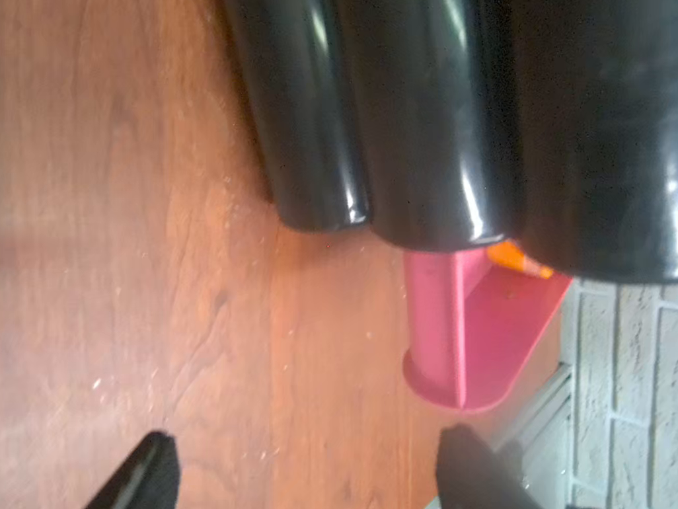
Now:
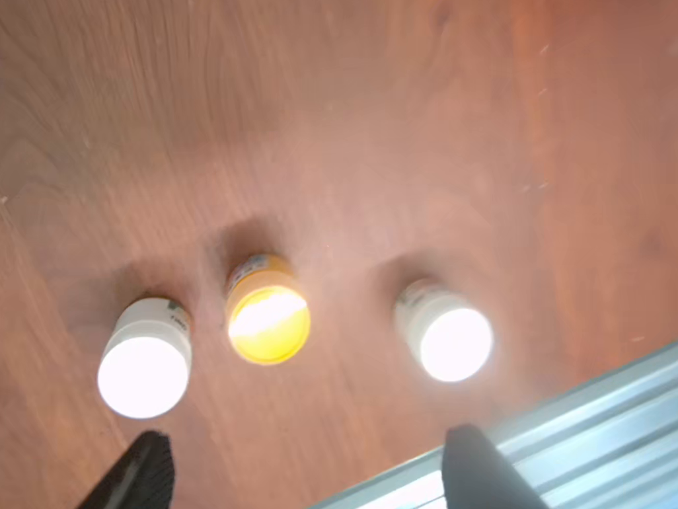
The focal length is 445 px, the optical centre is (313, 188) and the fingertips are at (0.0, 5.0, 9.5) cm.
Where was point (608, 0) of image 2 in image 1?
[334, 298]
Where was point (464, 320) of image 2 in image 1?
out of view
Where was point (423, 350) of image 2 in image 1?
out of view
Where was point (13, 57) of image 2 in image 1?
out of view
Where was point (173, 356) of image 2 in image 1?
out of view
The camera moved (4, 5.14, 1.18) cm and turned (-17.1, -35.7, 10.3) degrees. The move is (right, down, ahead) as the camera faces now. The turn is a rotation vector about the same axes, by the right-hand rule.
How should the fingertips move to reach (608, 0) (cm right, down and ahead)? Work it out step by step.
Same point in image 1: (334, 298)
Lens distortion: small, but non-square pixels can throw off triangulation
Estimated depth ≈ 21.1 cm
Right of the camera ≈ 14.1 cm
Down from the camera ≈ -8.4 cm
From the fingertips = (right, down, depth) − fingertips = (14.1, -8.4, 21.1) − (0.0, 5.0, 9.5) = (14.1, -13.4, 11.6) cm
Would the fingertips close on that exact spot? no
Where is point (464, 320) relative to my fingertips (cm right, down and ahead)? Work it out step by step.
Same point in image 1: out of view, so can't triangulate
Estimated depth ≈ 19.9 cm
Right of the camera ≈ 6.8 cm
Down from the camera ≈ 5.5 cm
From the fingertips = (right, down, depth) − fingertips = (6.8, 5.5, 19.9) − (0.0, 5.0, 9.5) = (6.8, 0.5, 10.4) cm
Would the fingertips close on that exact spot? no
